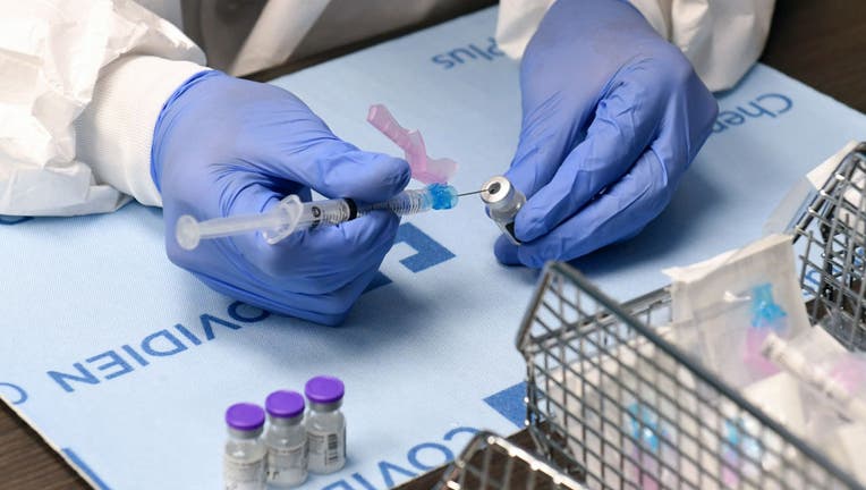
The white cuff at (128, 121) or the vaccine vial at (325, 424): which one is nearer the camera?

The vaccine vial is nearer the lens.

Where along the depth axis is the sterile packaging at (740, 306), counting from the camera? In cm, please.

Looks like 74.5cm.

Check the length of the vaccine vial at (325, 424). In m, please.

I'd say 0.036m.

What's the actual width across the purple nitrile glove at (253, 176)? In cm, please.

About 11.3cm, judging by the image.

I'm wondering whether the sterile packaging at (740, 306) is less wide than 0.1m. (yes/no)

yes

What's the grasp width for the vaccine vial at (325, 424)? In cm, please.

Around 1.5cm across.

